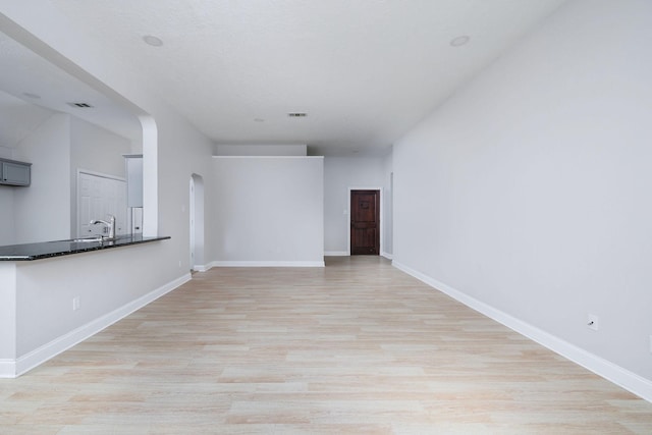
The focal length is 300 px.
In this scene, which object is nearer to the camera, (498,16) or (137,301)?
(498,16)

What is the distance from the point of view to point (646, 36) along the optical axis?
1854 mm

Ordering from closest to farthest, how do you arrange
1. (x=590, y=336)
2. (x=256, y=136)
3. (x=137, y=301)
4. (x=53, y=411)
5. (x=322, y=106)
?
(x=53, y=411) < (x=590, y=336) < (x=137, y=301) < (x=322, y=106) < (x=256, y=136)

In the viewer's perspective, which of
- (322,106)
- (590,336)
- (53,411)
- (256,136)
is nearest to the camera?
(53,411)

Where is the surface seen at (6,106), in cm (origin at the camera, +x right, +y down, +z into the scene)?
(-500, -174, 470)

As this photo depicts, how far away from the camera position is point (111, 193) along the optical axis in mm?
6434

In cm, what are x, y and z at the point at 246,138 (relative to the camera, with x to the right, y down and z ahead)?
(-175, -174, 657)

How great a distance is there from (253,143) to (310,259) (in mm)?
3027

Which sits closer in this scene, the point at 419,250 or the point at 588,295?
the point at 588,295

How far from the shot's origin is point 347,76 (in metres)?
3.70

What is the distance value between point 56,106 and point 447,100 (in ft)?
20.3

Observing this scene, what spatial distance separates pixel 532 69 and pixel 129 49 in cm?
395

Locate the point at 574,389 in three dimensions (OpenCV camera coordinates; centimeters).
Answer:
(162, 113, 197)

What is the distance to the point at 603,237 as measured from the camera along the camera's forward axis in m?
2.12

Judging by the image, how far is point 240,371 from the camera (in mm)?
2193

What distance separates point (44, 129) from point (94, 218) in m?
1.76

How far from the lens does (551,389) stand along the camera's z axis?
1.97 m

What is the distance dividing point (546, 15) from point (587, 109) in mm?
974

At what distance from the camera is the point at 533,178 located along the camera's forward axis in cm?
275

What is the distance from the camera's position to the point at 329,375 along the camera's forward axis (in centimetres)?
213

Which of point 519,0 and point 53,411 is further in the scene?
point 519,0

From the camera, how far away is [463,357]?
2.44 meters

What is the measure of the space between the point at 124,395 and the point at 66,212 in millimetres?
4849
